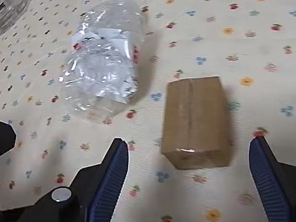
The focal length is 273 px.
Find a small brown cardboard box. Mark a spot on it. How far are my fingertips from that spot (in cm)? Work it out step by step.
Where the fingertips would meet: at (188, 146), depth ≈ 12.9 cm
Small brown cardboard box: at (197, 123), depth ≈ 13.6 cm
Forward = object depth − fingertip depth = 13.6 − 12.9 = 0.7 cm
Right of the fingertips ≈ 0.4 cm
Down from the fingertips ≈ -1.1 cm
Straight-line distance = √(forward² + right² + down²) = √(0.7² + 0.4² + (-1.1)²) = 1.4 cm
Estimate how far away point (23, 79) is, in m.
0.260
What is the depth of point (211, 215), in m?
0.129
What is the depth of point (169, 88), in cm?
15.3
